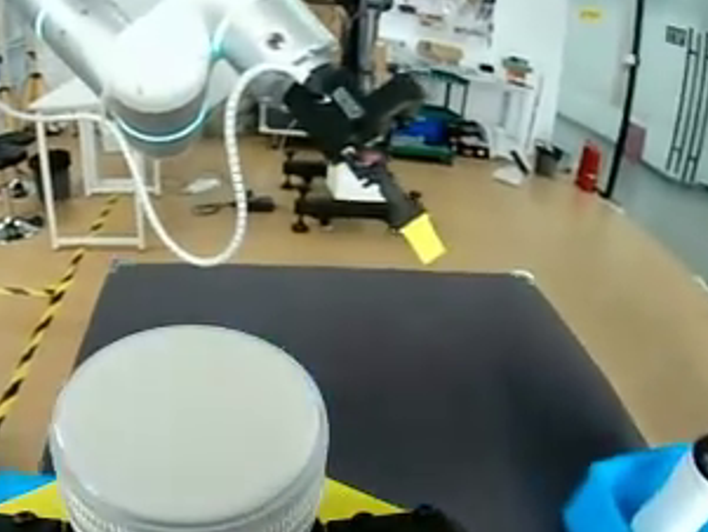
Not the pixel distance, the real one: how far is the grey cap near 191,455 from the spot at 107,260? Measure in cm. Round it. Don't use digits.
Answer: two hundred twenty-two centimetres
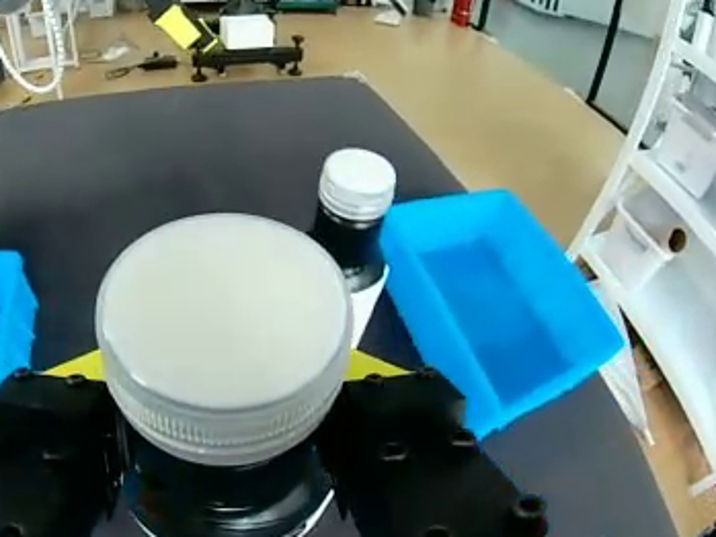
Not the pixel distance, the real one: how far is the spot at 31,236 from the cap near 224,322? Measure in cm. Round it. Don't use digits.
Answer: forty-four centimetres
